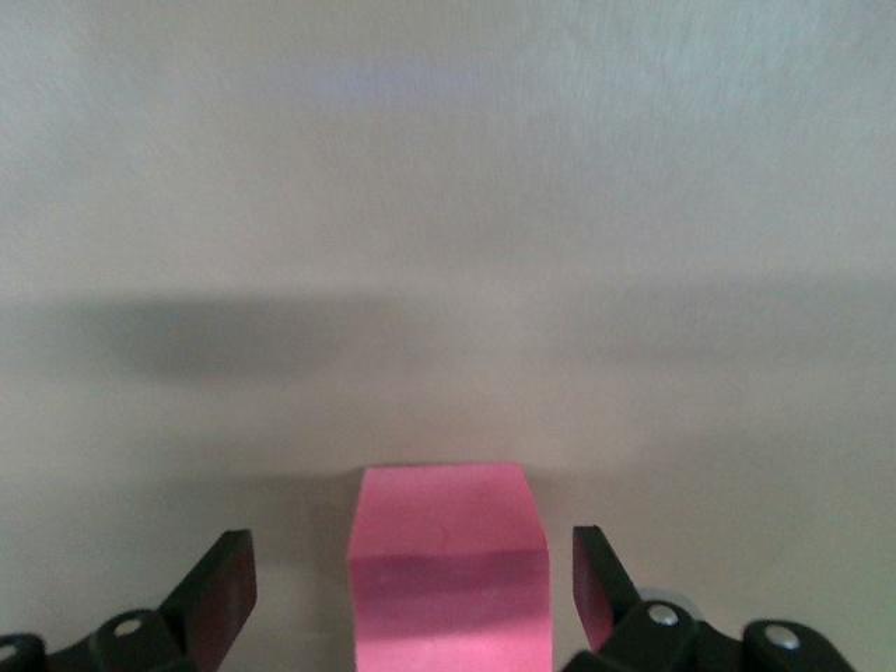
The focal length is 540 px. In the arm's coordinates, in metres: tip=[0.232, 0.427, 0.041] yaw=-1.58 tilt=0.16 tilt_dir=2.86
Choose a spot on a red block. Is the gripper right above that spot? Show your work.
Red block: at (445, 546)
Spot straight below the gripper: (415, 535)
Gap right in the picture ≈ 0.010 m
Gap up in the picture ≈ 0.005 m, ignoring height (the point only appears below the landing spot because of the viewpoint)
Picture right, in the arm's axes = (cos(yaw), sin(yaw)) = (cos(-1.58), sin(-1.58)) = (-0.009, -1.000)
Picture up, in the arm's axes = (-sin(yaw), cos(yaw)) = (1.000, -0.009)
Move = gap right × picture right + gap up × picture up = 0.010 × (-0.009, -1.000) + 0.005 × (1.000, -0.009) = (0.005, -0.010) m
Goal = tip + move = (0.232, 0.427) + (0.005, -0.010) = (0.237, 0.417) m
Length of the move = √(0.005² + (-0.010)²) = 0.011 m
Lined up (within 0.02 m)? 0.011 < 0.02, so yes
